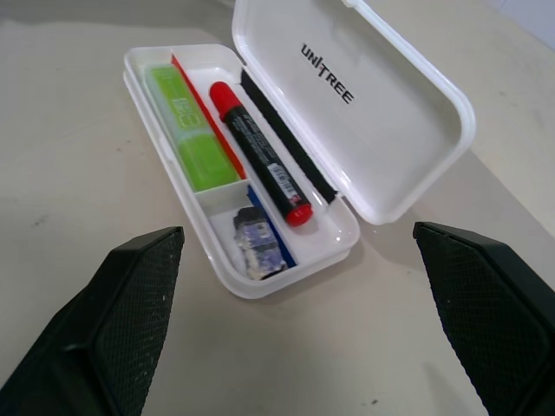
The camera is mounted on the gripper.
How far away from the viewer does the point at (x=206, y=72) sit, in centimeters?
27.2 cm
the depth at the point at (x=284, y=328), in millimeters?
169 mm
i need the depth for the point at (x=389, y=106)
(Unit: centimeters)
18.3 cm
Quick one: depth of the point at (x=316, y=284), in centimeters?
19.1 cm
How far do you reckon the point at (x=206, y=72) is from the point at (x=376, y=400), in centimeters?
25.0 cm
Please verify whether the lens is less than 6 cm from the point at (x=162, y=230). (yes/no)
no
